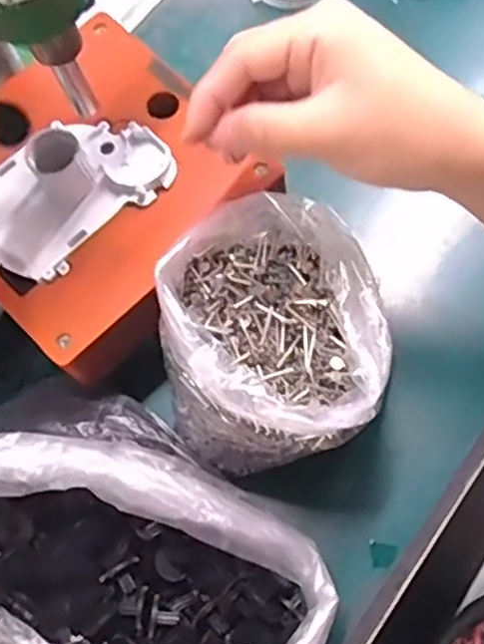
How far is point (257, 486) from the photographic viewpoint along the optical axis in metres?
0.362

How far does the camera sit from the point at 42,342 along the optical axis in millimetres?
341

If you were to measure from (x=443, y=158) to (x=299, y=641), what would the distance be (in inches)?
8.52

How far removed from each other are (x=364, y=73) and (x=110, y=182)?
154 millimetres

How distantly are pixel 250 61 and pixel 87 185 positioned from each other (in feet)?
0.397

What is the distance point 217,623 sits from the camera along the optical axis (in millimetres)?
323

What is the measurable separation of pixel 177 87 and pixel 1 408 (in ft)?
0.631

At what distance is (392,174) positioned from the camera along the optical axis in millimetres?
274

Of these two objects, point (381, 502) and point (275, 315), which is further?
point (381, 502)

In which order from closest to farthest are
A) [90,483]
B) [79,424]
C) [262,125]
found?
1. [262,125]
2. [90,483]
3. [79,424]

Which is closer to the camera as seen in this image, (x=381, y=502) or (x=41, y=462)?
(x=41, y=462)

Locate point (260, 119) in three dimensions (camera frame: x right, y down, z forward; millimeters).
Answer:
(8, -79, 274)

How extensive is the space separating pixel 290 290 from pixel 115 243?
96 mm

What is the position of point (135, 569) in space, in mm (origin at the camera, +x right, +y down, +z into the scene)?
(-53, 124, 344)

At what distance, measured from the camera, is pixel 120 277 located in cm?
35.1

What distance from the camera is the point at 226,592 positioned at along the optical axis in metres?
0.329

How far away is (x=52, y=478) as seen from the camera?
0.321 meters

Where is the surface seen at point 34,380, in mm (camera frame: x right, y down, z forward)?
(-108, 31, 371)

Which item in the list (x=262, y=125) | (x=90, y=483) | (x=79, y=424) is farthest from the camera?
(x=79, y=424)

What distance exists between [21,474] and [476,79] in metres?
0.376

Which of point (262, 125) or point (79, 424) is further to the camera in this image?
point (79, 424)

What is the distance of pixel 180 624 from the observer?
1.089ft

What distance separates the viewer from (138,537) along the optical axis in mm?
348
